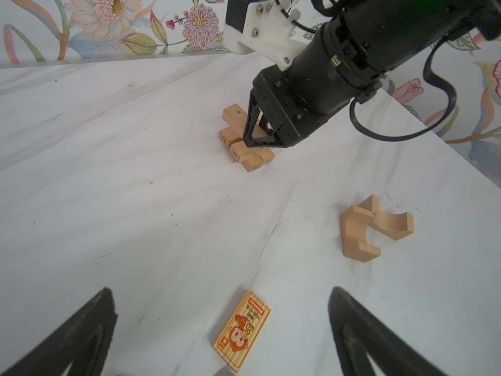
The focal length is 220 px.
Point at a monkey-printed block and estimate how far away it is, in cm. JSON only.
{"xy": [235, 341], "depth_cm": 20.3}
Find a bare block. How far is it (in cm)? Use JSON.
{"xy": [356, 218], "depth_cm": 29.7}
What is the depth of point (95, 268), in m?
0.228
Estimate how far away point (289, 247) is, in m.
0.280
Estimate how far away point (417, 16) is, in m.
0.123
